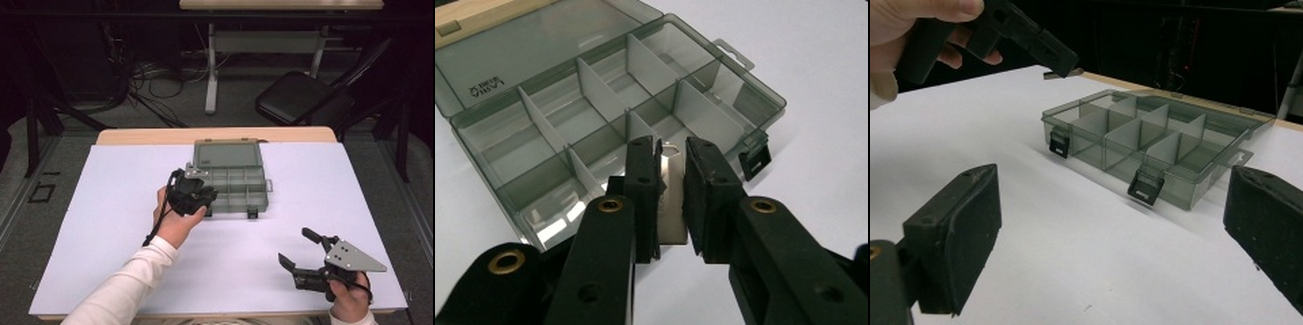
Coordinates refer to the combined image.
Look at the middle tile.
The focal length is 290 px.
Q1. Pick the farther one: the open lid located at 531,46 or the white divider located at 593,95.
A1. the open lid

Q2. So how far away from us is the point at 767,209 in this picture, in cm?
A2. ~7.5 cm

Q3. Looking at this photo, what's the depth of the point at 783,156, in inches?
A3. ~9.4 in

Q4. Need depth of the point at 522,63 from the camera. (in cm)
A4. ~26.2 cm

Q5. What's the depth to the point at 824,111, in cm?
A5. ~26.7 cm

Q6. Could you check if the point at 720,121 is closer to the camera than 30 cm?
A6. yes

